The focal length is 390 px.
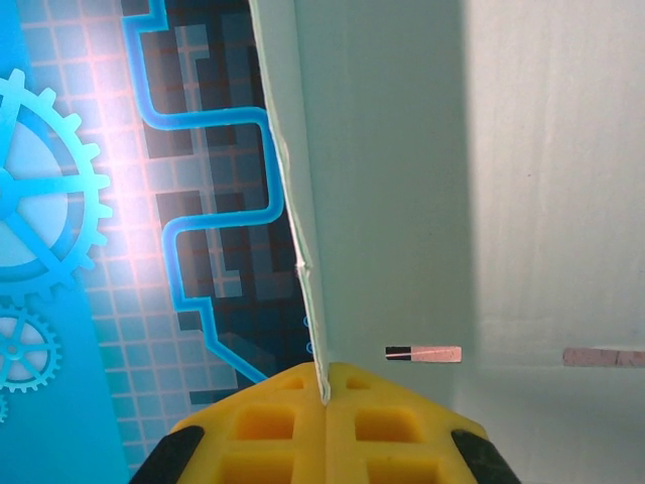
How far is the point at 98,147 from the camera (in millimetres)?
447

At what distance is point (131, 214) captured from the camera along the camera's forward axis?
1.526 feet

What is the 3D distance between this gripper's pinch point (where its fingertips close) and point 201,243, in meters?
0.41

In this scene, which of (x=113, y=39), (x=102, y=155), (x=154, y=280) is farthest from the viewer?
(x=154, y=280)

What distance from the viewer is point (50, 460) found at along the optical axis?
549 millimetres

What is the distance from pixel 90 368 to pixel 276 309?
0.870 feet

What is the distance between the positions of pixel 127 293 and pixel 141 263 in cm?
4.6

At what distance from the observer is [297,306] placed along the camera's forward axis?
19.30 inches

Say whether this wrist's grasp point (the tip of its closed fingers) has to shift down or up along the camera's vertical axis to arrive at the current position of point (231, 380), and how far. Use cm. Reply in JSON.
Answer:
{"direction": "down", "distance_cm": 15.0}

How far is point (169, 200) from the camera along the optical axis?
46.1cm

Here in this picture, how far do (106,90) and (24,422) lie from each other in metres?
0.46

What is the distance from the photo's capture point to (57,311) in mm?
495

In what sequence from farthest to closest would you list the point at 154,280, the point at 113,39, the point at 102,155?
the point at 154,280
the point at 102,155
the point at 113,39

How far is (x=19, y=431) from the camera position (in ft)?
1.76

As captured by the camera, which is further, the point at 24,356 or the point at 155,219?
the point at 24,356

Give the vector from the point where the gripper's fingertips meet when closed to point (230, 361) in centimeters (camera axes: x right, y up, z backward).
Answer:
(-12.2, -12.2, -41.8)

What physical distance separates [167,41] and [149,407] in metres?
0.46

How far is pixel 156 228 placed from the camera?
1.538 ft

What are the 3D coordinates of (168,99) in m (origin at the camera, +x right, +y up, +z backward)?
(-0.171, 0.158, -0.433)

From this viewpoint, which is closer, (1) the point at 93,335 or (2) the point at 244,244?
(2) the point at 244,244

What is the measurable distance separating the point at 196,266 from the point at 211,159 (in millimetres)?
131

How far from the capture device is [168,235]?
47.1 cm

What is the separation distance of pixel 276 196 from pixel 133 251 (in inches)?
7.46

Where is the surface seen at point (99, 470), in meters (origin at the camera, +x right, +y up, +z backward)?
(-0.319, -0.326, -0.554)

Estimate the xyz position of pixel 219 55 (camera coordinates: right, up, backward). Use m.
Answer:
(-0.112, 0.200, -0.422)

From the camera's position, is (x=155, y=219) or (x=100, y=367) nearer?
(x=155, y=219)
